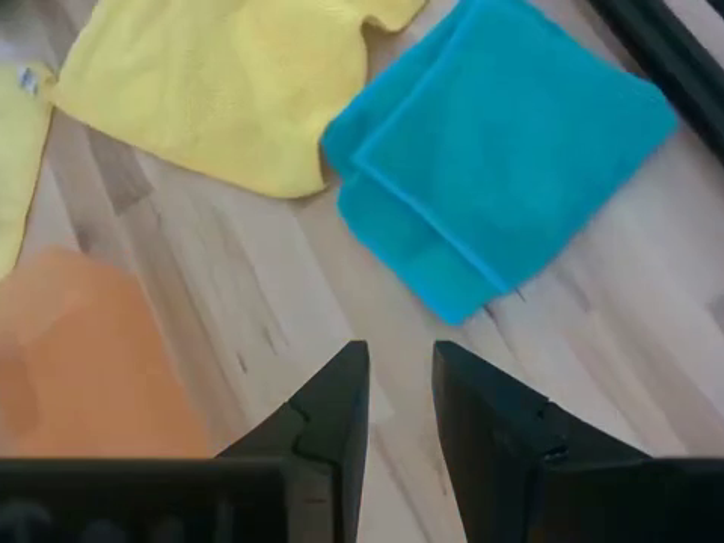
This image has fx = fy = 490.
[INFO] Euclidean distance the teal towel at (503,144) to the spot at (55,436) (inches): 15
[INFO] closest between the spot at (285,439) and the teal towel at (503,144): spot at (285,439)
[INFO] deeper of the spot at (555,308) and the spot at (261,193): spot at (261,193)
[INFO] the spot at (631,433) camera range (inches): 10
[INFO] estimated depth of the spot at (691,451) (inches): 10
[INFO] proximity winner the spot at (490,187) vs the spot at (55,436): spot at (490,187)
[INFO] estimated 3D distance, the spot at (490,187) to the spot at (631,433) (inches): 6
